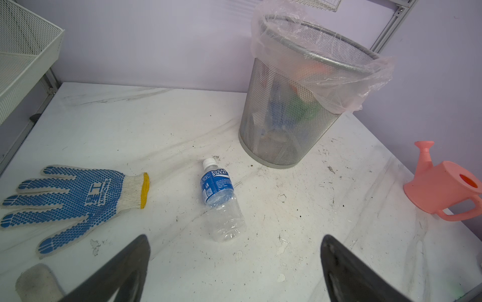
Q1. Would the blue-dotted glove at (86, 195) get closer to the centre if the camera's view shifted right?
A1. no

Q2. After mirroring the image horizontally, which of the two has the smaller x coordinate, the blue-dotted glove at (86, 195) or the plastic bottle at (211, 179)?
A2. the plastic bottle

